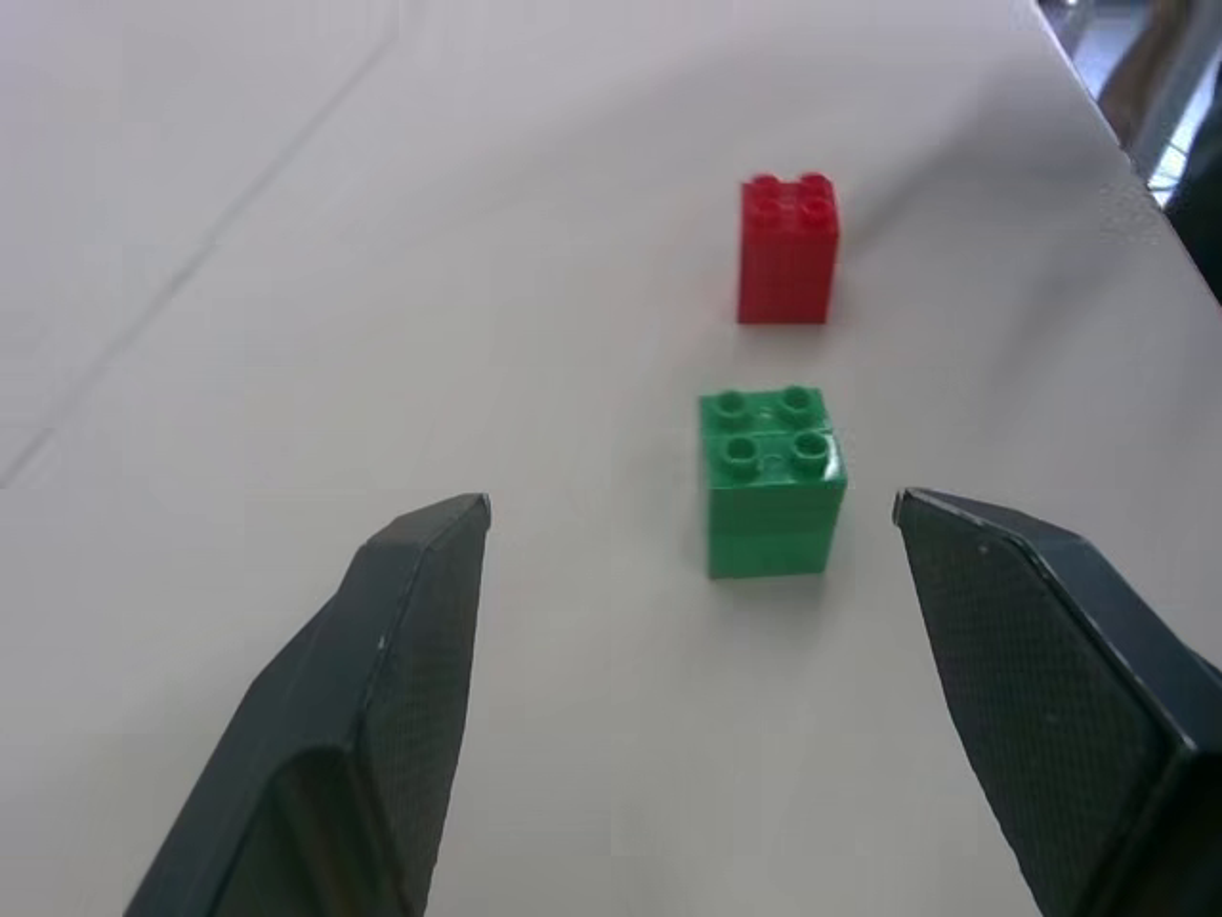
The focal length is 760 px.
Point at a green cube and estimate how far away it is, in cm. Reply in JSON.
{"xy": [772, 478], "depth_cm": 17.0}
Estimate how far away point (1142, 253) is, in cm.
26.8
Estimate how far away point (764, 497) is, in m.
0.171
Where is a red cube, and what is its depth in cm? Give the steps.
Location: (791, 249)
Edge pixels: (788, 180), (788, 323)
Size in pixels = 323 - 180 = 143 px
Physical size ~ 4.6 cm
Distance = focal length * physical size / size in pixels = 760 * 4.6 / 143 = 24.4 cm
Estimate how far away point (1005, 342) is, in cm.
24.2
